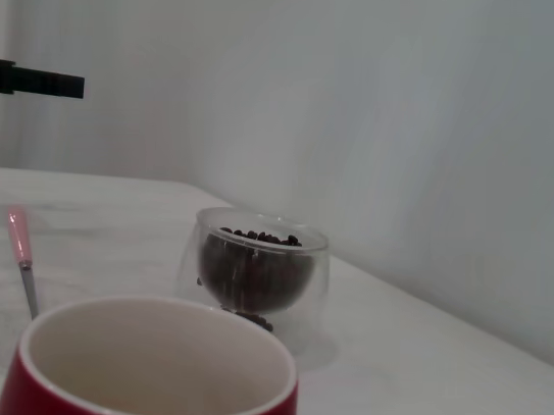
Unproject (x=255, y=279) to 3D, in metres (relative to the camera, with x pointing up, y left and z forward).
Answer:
(-0.042, 0.013, 0.360)

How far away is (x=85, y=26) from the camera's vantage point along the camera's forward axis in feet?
3.51

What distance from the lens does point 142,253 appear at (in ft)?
1.75

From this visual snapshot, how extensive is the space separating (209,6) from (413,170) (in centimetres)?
38.7

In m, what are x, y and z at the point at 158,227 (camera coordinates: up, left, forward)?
(-0.021, 0.120, 0.627)

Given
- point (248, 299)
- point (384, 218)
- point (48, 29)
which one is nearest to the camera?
point (248, 299)

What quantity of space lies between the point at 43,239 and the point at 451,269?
35.6cm

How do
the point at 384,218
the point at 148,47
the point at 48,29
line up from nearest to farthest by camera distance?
1. the point at 384,218
2. the point at 148,47
3. the point at 48,29

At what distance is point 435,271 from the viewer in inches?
22.49

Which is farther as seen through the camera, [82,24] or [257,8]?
[82,24]

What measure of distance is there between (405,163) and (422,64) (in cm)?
9.2

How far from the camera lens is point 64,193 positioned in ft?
2.27

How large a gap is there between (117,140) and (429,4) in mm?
603

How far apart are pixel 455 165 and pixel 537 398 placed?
21.7 cm

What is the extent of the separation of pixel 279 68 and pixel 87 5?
0.51m

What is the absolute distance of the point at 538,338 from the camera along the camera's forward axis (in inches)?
19.71

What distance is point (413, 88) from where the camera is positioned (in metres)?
0.58

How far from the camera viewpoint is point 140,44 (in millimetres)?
942

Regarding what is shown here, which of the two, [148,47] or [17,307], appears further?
[148,47]

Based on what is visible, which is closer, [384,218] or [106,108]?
[384,218]

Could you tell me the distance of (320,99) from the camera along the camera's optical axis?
2.190ft

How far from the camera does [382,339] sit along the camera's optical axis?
451 mm

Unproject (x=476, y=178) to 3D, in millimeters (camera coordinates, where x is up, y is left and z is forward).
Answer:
(25, -172, 535)
